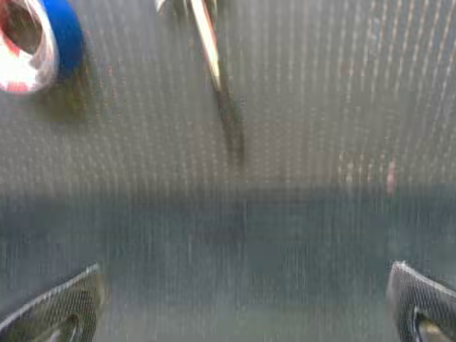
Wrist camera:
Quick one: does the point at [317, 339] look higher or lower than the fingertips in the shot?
lower
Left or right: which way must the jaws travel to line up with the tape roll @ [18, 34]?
left
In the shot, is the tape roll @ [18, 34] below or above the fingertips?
above
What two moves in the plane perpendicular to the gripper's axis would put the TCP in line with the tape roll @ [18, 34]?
left: 0.24 meters and up: 0.05 meters
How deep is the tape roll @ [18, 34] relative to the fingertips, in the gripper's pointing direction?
0.27 meters
